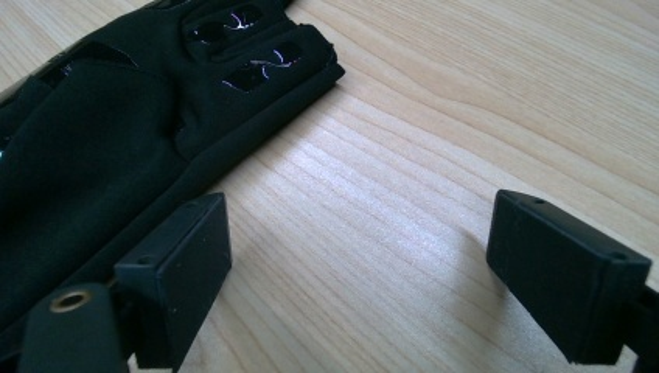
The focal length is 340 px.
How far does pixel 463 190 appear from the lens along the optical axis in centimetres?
11.4

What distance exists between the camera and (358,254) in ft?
0.341

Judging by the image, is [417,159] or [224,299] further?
[417,159]

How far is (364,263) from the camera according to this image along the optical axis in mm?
103

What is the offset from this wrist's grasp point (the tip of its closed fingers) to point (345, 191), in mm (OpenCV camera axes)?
(-3, -5, 2)

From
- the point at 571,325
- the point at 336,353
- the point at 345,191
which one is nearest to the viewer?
the point at 571,325

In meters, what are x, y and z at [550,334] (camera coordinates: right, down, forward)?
(0.045, 0.030, 0.068)

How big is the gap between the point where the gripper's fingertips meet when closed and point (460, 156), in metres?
0.043

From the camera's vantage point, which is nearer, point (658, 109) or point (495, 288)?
point (495, 288)

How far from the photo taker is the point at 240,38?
0.445 feet

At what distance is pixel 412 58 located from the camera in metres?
0.146

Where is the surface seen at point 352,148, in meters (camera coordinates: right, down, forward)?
(0.008, -0.014, 0.123)

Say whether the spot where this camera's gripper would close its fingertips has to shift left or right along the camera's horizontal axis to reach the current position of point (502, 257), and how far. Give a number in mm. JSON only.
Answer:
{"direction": "right", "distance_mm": 34}

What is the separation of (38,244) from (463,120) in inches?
5.64

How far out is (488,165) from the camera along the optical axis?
11.9 centimetres

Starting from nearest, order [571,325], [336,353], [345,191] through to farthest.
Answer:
[571,325], [336,353], [345,191]

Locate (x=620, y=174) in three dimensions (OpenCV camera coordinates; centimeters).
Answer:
(10.2, -0.4, 11.7)

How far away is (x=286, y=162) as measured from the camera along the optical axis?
120 millimetres

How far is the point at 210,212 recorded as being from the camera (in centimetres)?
7.7

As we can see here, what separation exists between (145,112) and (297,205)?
0.198 ft

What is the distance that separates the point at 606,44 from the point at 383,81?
0.104 meters

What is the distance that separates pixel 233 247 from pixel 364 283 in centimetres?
4.1

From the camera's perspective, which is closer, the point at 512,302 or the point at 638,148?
the point at 512,302

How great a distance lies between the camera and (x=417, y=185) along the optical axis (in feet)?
0.379

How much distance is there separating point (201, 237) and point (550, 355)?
3.76 inches

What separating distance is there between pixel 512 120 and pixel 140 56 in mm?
140

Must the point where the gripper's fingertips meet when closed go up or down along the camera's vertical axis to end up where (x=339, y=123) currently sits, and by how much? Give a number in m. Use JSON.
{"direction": "up", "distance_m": 0.030}
